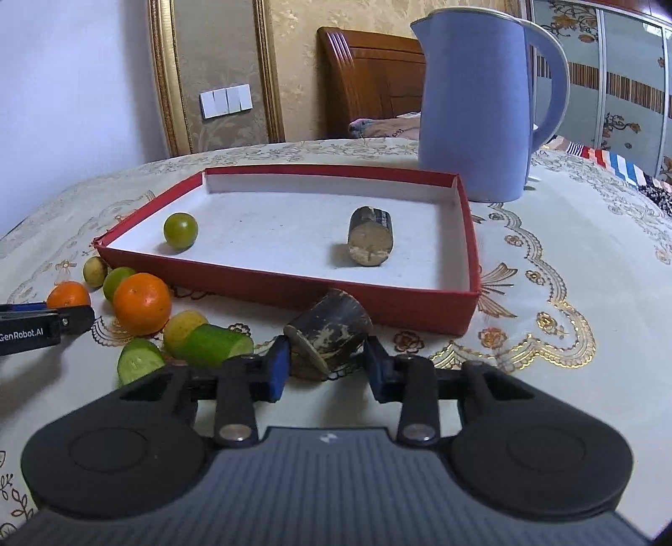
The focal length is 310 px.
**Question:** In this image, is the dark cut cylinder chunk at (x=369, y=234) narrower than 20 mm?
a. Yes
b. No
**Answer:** b

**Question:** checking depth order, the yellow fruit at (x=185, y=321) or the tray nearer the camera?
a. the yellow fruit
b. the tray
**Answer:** a

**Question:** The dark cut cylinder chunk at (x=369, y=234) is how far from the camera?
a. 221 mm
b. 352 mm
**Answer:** a

